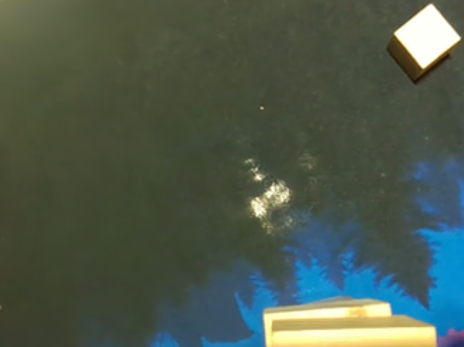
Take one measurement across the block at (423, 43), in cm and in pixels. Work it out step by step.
True span ≈ 3.1 cm
Edges: (407, 23), (437, 60)
Span in the image = √((437 − 407)² + (60 − 23)²) = 48 px
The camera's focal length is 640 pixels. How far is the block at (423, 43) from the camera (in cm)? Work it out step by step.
Depth = focal length × true span ÷ span in the image = 640 × 3.1 ÷ 48 = 41.3 cm
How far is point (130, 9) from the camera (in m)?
0.449
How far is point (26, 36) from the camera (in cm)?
45.2
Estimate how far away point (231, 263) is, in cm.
44.0
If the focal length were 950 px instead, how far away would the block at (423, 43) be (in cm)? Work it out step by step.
Depth = focal length × true span ÷ span in the image = 950 × 3.1 ÷ 48 = 61.4 cm
